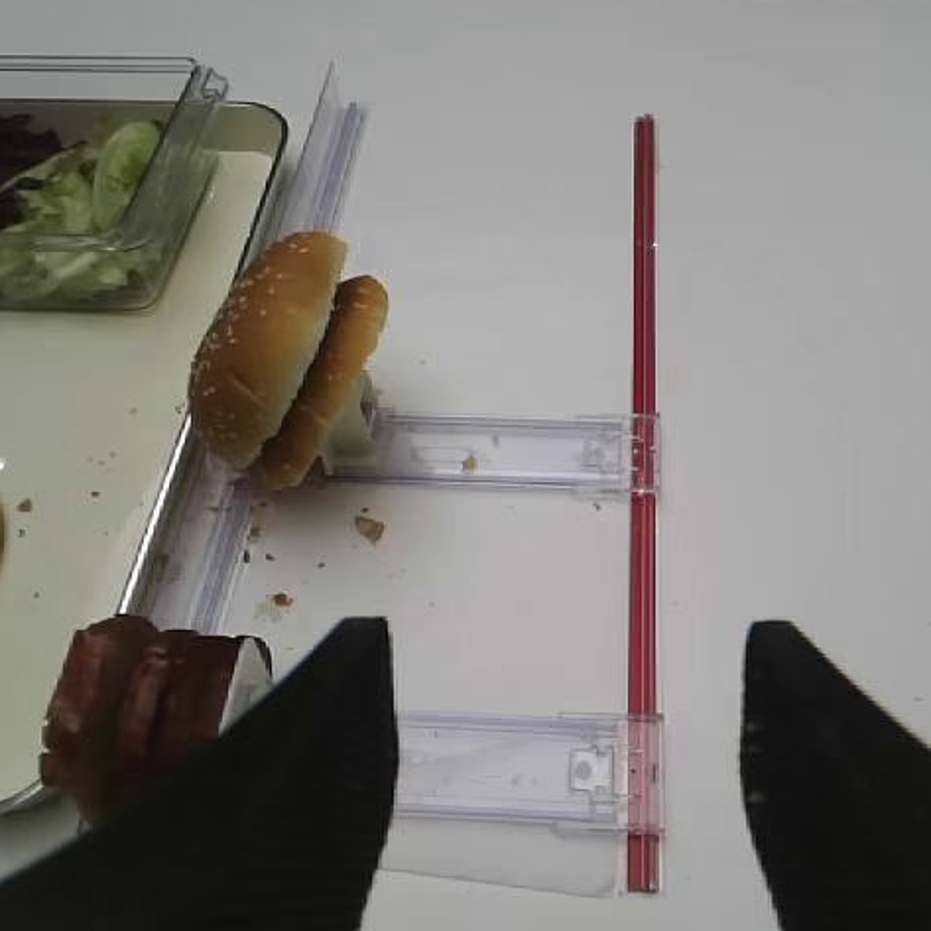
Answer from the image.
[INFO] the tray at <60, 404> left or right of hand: Left
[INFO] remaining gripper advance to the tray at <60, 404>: 29.2 centimeters
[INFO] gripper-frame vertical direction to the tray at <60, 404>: Down
